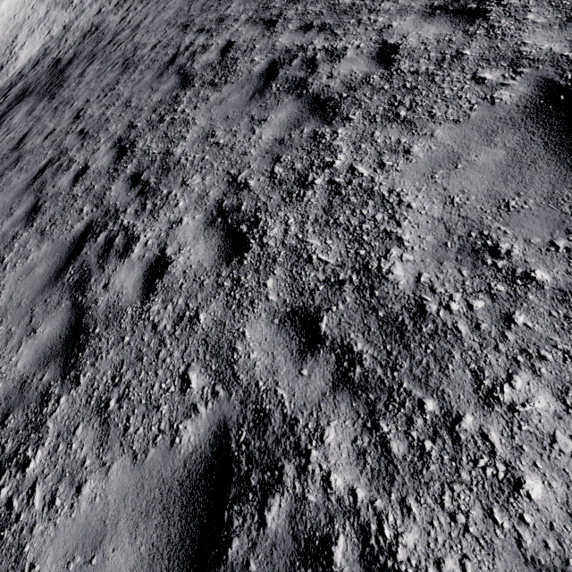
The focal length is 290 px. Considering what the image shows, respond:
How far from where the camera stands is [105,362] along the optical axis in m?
2.87

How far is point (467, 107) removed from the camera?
9.23 feet

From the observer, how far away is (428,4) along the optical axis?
4.05 m

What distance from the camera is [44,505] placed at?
2316 millimetres

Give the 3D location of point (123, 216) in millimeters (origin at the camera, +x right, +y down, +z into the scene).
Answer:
(-2384, -1018, 4203)

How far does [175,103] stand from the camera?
5723 millimetres

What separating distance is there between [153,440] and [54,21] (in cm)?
2741

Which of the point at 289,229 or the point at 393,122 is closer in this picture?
the point at 289,229

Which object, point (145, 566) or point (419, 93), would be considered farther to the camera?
point (419, 93)

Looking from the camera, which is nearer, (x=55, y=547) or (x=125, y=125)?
(x=55, y=547)

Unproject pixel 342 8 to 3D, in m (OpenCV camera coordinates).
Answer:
(1.00, -4.88, 5.03)

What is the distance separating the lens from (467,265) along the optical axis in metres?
2.05

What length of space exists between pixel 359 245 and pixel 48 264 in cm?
462

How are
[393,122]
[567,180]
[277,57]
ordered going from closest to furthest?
[567,180]
[393,122]
[277,57]

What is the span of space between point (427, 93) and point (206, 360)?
3.60 m

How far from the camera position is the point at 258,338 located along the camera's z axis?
2367 millimetres

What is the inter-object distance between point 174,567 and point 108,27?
755 inches

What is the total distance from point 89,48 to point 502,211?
17282 mm

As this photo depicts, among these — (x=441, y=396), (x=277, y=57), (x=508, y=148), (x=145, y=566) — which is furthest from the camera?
(x=277, y=57)

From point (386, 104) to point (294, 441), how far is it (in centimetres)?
359

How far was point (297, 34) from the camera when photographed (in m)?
5.20

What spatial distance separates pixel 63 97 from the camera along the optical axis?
9.81 m

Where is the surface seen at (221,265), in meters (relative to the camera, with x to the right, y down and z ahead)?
(-0.67, -0.21, 2.95)
